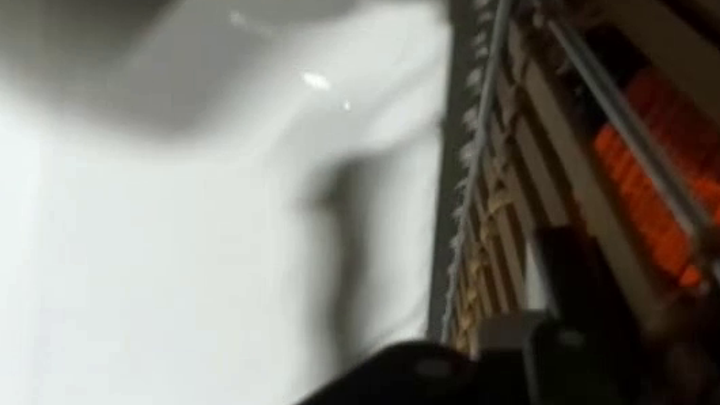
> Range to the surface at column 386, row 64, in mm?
267 mm
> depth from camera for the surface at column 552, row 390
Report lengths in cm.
11.3 cm
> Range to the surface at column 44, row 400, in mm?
289 mm
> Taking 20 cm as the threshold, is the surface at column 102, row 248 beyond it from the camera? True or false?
true
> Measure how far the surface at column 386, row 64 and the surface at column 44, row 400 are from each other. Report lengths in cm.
13.5 cm
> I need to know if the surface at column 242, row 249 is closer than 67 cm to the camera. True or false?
true
